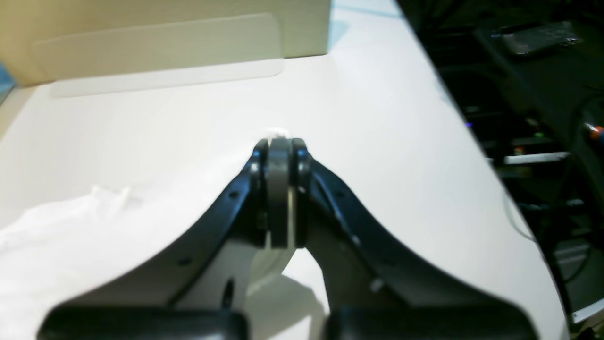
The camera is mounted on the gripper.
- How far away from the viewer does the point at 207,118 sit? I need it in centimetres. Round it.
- 50 cm
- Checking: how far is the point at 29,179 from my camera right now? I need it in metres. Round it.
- 0.42 m
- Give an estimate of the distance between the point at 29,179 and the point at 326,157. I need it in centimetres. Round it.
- 49 cm
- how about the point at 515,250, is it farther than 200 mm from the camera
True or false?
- true
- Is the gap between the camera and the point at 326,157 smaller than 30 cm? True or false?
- false
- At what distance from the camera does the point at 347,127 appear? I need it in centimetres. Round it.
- 47 cm
